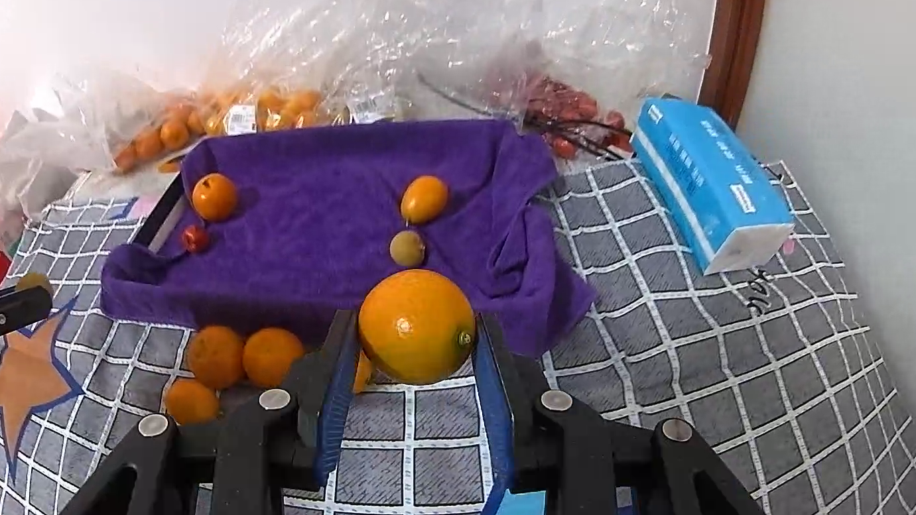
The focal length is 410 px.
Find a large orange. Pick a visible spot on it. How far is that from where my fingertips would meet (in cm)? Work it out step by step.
Where the fingertips would meet: pixel (419, 332), depth: about 12.9 cm
Large orange: pixel (416, 319), depth: about 10.2 cm
Ahead = object depth - fingertip depth = 10.2 - 12.9 = -2.7 cm
Right of the fingertips: about -0.1 cm
Down from the fingertips: about -1.1 cm
Total distance = sqrt(ahead^2 + right^2 + down^2) = sqrt((-2.7)^2 + (-0.1)^2 + (-1.1)^2) = 2.9 cm
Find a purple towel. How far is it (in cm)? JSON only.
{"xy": [302, 248], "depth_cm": 31.2}
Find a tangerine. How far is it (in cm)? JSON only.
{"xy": [214, 349], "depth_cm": 22.1}
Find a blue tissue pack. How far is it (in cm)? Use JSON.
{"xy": [733, 221], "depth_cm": 21.4}
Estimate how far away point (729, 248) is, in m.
0.225
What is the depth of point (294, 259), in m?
0.305
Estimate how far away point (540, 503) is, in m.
0.164
